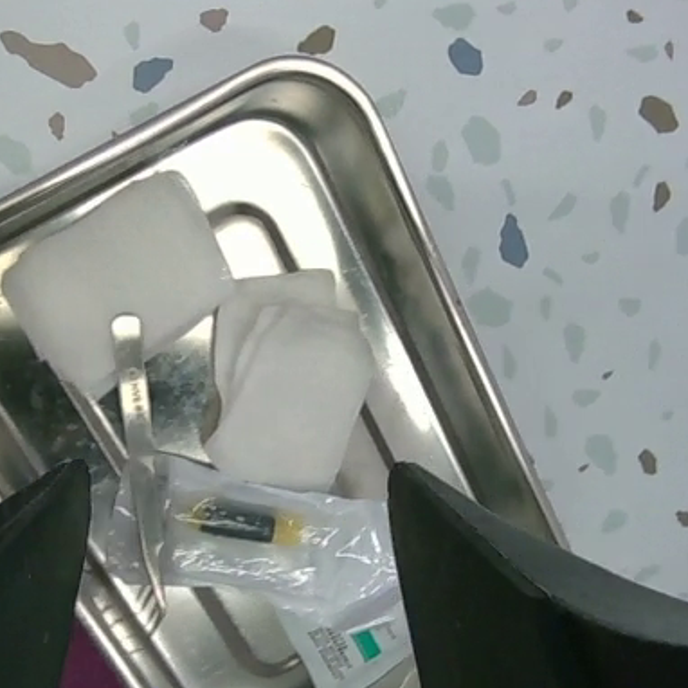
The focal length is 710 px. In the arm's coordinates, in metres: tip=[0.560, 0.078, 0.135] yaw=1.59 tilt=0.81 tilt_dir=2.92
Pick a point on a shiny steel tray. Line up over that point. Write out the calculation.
Shiny steel tray: pixel (285, 153)
Going straight down, the gripper lands at: (166, 414)
Gap right in the image ≈ 0.043 m
Gap up in the image ≈ 0.094 m
Image right, in the arm's axes = (cos(yaw), sin(yaw)) = (cos(1.59), sin(1.59)) = (-0.019, 1.000)
Image up, in the arm's axes = (-sin(yaw), cos(yaw)) = (-1.000, -0.019)
Move = gap right * image right + gap up * image up = 0.043 * (-0.019, 1.000) + 0.094 * (-1.000, -0.019) = (-0.095, 0.041) m
Target = tip + move = (0.560, 0.078) + (-0.095, 0.041) = (0.465, 0.119) m
Length of the move = sqrt((-0.095)^2 + 0.041^2) = 0.103 m
Already lined up (within 0.02 m)? 0.103 >= 0.02, so no
